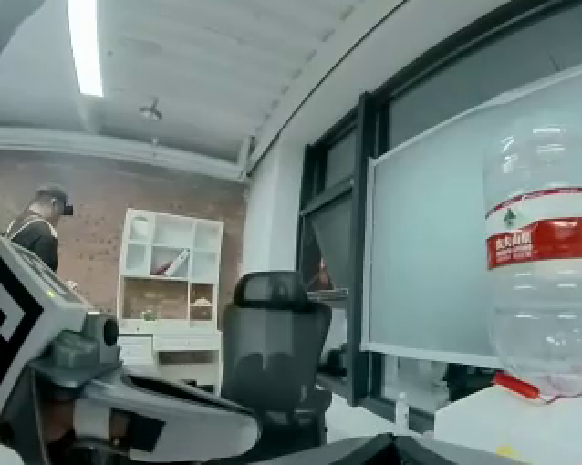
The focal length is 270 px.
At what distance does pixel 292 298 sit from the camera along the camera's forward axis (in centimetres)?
121.2

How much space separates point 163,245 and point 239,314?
1.982 m

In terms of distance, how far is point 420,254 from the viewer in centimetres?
127.6

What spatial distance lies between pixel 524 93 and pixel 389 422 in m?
1.716

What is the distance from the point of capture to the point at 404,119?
1717 millimetres

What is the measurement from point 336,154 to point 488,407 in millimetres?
2404

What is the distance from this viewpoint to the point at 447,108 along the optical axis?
1.370 meters

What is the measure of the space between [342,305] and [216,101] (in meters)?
2.173

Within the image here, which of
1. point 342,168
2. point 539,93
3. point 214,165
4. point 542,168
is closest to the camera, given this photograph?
point 542,168

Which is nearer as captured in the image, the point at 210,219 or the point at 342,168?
the point at 342,168

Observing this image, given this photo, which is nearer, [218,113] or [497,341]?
[497,341]

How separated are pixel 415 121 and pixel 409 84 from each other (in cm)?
29.8

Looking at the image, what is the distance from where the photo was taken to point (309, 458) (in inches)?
2.76

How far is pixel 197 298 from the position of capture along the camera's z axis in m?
2.996

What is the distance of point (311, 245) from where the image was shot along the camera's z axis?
245.7cm

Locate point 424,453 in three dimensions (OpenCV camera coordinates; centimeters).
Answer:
(3.9, 7.2, 6.4)

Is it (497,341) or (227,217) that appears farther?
(227,217)

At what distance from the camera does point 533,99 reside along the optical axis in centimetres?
84.6

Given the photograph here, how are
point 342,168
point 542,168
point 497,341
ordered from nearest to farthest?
point 542,168 → point 497,341 → point 342,168

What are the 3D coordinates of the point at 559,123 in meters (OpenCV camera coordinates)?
(0.359, -0.190, 0.278)

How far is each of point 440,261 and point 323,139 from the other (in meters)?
1.797

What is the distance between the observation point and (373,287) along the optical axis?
5.175ft

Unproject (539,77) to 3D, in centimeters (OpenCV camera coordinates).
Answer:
(99.6, -78.7, 88.1)
